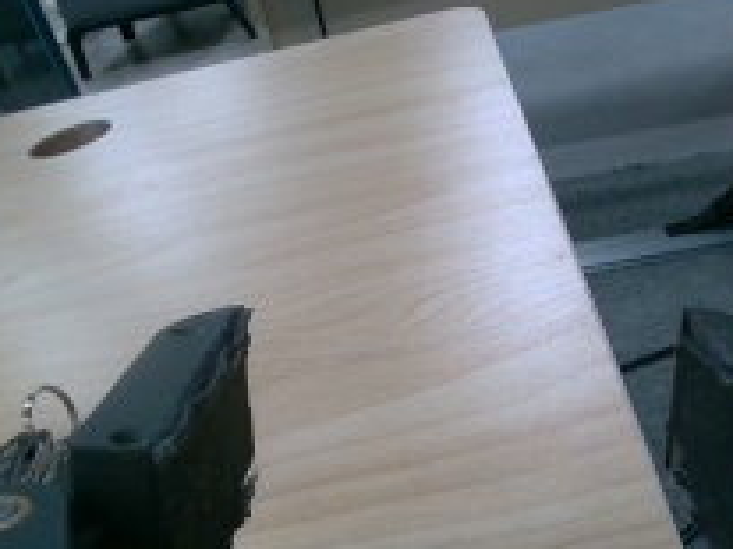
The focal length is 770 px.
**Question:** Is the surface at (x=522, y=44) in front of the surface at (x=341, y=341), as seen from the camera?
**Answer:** No

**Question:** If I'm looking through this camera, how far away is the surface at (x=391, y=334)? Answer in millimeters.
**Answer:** The camera sees the surface at (x=391, y=334) at a depth of 222 mm.

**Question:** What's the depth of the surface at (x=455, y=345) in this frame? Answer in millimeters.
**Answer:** Seen from the camera, the surface at (x=455, y=345) lies at a depth of 211 mm.

